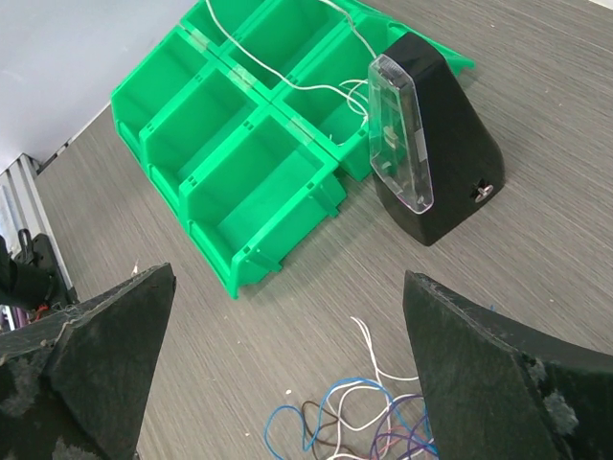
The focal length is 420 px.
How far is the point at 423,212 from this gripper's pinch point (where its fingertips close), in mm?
248

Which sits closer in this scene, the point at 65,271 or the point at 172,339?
the point at 172,339

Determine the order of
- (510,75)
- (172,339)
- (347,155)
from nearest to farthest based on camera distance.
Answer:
(347,155)
(510,75)
(172,339)

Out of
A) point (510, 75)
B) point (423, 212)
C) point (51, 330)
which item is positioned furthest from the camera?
point (510, 75)

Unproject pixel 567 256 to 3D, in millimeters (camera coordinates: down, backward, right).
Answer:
(23, -372, 232)

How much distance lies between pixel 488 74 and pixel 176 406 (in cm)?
51.2

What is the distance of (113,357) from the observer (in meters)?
0.101

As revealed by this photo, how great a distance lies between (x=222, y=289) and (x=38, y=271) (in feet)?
0.967

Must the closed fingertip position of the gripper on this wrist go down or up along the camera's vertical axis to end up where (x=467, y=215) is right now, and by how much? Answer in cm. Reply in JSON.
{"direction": "up", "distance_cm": 3.2}

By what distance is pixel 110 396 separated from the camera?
0.328 feet

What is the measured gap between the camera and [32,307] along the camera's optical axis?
57.1 cm

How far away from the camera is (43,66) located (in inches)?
27.00

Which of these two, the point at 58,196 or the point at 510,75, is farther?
the point at 58,196

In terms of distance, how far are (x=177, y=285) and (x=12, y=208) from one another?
0.420 m

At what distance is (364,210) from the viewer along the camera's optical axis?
0.462 metres

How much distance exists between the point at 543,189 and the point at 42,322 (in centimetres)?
42.4

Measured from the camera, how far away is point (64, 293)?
1.927ft

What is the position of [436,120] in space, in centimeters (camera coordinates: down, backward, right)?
(-7.7, -29.3, 9.1)

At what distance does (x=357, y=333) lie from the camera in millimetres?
419

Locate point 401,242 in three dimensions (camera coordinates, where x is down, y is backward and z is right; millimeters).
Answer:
(13, -434, 99)

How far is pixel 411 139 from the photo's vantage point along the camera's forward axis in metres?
0.301

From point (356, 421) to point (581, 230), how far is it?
26.9 centimetres

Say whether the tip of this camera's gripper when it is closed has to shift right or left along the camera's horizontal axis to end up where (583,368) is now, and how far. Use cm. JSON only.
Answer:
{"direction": "right", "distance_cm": 4.9}

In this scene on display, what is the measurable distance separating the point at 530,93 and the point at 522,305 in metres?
0.223

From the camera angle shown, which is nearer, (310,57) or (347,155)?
(347,155)

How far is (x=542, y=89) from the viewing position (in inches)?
17.06

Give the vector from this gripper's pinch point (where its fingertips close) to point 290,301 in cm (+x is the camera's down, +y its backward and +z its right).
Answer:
(6.1, -30.8, -1.0)
